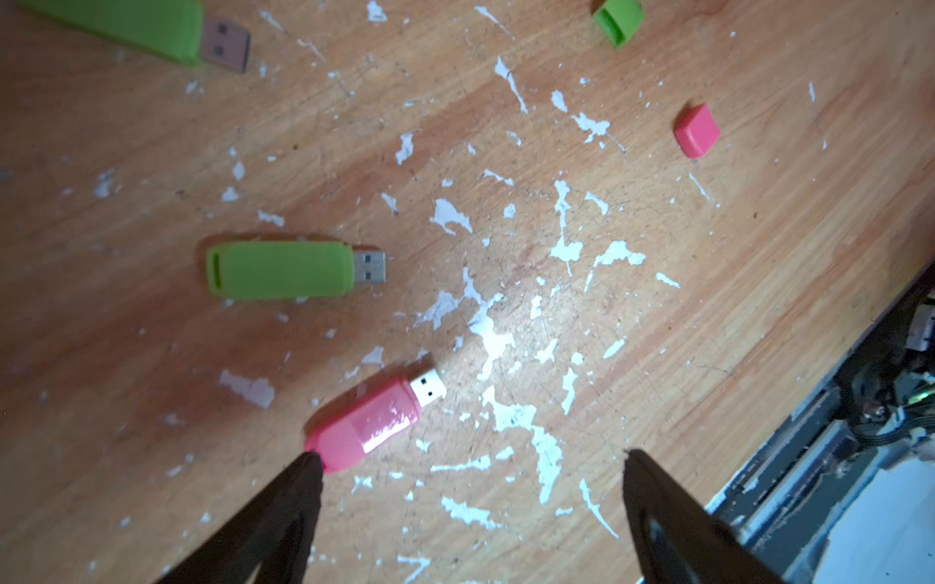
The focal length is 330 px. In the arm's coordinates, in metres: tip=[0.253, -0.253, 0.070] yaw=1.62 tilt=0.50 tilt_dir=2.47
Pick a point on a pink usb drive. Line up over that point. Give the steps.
Pink usb drive: at (378, 416)
Spot straight below the gripper: (435, 398)
Error right in the image ≈ -0.024 m
Error up in the image ≈ -0.002 m
Image right, in the arm's axes = (cos(yaw), sin(yaw)) = (cos(1.62), sin(1.62)) = (-0.049, 0.999)
Image up, in the arm's axes = (-sin(yaw), cos(yaw)) = (-0.999, -0.049)
Move = error right · image right + error up · image up = -0.024 · (-0.049, 0.999) + (-0.002) · (-0.999, -0.049) = (0.003, -0.024) m
Goal = tip + move = (0.253, -0.253) + (0.003, -0.024) = (0.256, -0.277) m
Length of the move = √(0.003² + (-0.024)²) = 0.024 m
Lined up to begin with (within 0.02 m)? 0.024 ≥ 0.02, so no
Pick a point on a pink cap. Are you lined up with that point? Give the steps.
Pink cap: at (696, 132)
Spot straight below the gripper: (435, 398)
Error right in the image ≈ 0.132 m
Error up in the image ≈ 0.113 m
Image right, in the arm's axes = (cos(yaw), sin(yaw)) = (cos(1.62), sin(1.62)) = (-0.049, 0.999)
Image up, in the arm's axes = (-sin(yaw), cos(yaw)) = (-0.999, -0.049)
Move = error right · image right + error up · image up = 0.132 · (-0.049, 0.999) + 0.113 · (-0.999, -0.049) = (-0.119, 0.126) m
Goal = tip + move = (0.253, -0.253) + (-0.119, 0.126) = (0.134, -0.127) m
Length of the move = √((-0.119)² + 0.126²) = 0.173 m
Lined up (within 0.02 m)? 0.173 ≥ 0.02, so no
